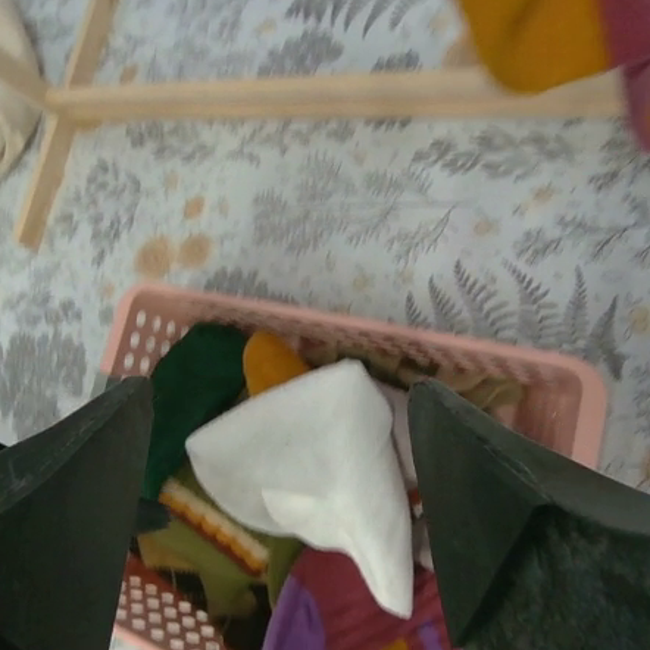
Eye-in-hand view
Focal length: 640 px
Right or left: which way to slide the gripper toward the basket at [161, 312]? Left, as far as I can tell.
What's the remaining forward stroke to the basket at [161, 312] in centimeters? The basket at [161, 312]: 20.3 cm.
